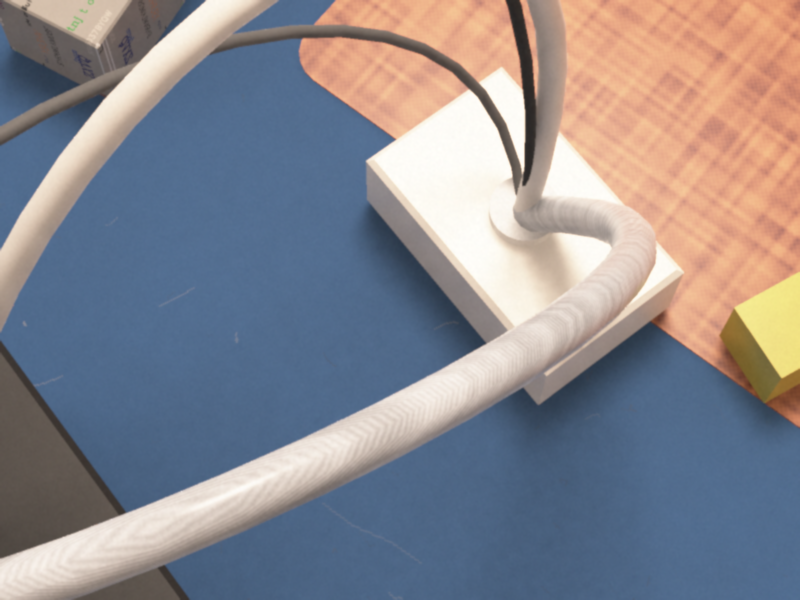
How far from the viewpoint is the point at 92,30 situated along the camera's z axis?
570 millimetres

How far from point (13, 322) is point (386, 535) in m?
0.144

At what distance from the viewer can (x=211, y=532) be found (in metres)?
0.324

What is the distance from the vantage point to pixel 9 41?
0.606 meters

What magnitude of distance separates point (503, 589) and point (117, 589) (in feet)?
0.491

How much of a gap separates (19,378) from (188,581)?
115 mm

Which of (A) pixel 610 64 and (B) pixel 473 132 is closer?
(B) pixel 473 132

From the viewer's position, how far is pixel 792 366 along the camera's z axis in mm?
544

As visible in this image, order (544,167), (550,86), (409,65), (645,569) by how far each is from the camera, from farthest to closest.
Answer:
(409,65) → (645,569) → (544,167) → (550,86)

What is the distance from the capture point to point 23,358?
1.877ft

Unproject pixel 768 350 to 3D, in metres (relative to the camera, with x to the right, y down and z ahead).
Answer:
(0.117, 0.016, 0.545)

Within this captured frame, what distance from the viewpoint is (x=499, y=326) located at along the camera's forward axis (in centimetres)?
54.7

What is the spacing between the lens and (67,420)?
565 millimetres

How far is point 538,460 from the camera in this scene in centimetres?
56.1

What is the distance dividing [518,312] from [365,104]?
4.27 inches

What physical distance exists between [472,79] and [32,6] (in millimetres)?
158

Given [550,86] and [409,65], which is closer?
[550,86]

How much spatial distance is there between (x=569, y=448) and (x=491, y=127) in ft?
0.354

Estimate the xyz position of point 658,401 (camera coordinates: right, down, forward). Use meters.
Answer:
(0.085, 0.033, 0.569)

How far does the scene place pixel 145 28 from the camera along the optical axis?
0.597 metres

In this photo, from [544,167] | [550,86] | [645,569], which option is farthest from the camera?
[645,569]

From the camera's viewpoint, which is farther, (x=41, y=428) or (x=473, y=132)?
(x=473, y=132)

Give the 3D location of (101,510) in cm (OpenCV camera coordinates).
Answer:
(-7.8, 5.5, 44.9)
